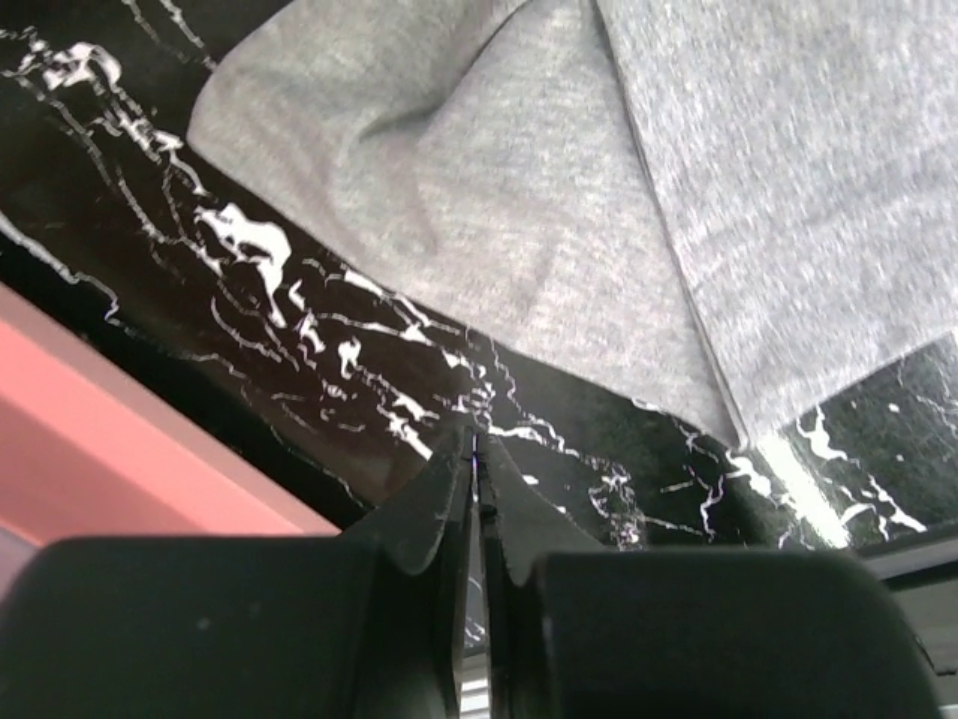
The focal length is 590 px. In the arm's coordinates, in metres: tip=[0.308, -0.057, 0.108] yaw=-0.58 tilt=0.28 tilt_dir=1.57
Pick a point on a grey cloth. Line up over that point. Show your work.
Grey cloth: at (686, 201)
Going straight down, the gripper lands at: (515, 274)
Error right in the picture ≈ 0.057 m
Error up in the picture ≈ 0.033 m
Picture right, in the arm's axes = (cos(yaw), sin(yaw)) = (cos(-0.58), sin(-0.58)) = (0.836, -0.548)
Picture up, in the arm's axes = (-sin(yaw), cos(yaw)) = (0.548, 0.836)
Move = error right × picture right + error up × picture up = 0.057 × (0.836, -0.548) + 0.033 × (0.548, 0.836) = (0.066, -0.004) m
Target = tip + move = (0.308, -0.057) + (0.066, -0.004) = (0.374, -0.061) m
Length of the move = √(0.066² + (-0.004)²) = 0.066 m
Already lined up (within 0.02 m)? 0.066 ≥ 0.02, so no
